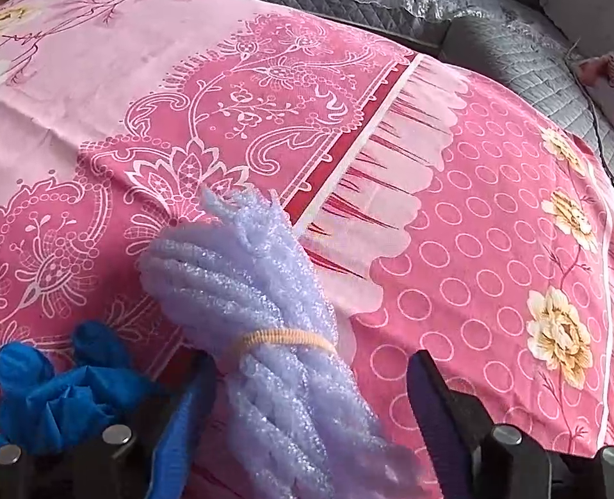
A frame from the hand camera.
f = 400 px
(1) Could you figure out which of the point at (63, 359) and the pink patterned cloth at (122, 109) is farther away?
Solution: pink patterned cloth at (122, 109)
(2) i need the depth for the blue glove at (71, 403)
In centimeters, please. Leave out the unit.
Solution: 9
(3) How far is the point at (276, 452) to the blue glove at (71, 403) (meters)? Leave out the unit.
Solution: 0.06
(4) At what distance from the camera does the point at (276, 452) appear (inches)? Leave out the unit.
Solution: 3
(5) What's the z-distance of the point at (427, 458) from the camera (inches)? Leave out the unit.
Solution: 5
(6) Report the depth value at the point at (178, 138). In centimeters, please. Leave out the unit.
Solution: 20
